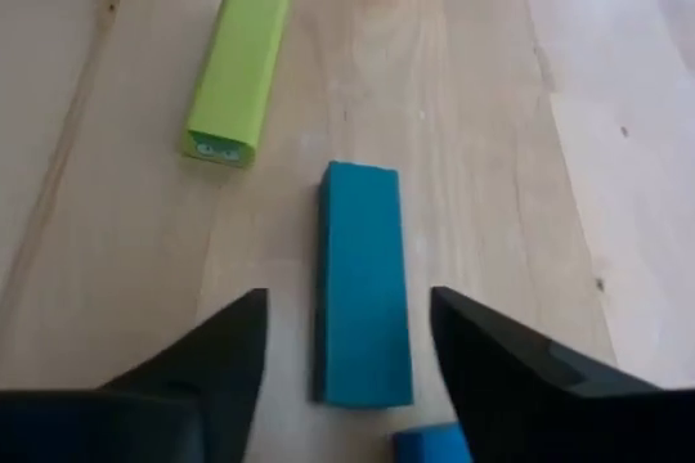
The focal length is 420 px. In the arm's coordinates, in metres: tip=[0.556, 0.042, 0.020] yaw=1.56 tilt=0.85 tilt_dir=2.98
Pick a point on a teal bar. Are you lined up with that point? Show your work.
Teal bar: pixel (363, 283)
Spot straight below the gripper: (341, 312)
Error right in the image ≈ 0.007 m
Error up in the image ≈ 0.008 m
Image right, in the arm's axes = (cos(yaw), sin(yaw)) = (cos(1.56), sin(1.56)) = (0.011, 1.000)
Image up, in the arm's axes = (-sin(yaw), cos(yaw)) = (-1.000, 0.011)
Move = error right × image right + error up × image up = 0.007 × (0.011, 1.000) + 0.008 × (-1.000, 0.011) = (-0.008, 0.007) m
Goal = tip + move = (0.556, 0.042) + (-0.008, 0.007) = (0.548, 0.049) m
Length of the move = √((-0.008)² + 0.007²) = 0.011 m
Lined up (within 0.02 m)? 0.011 < 0.02, so yes
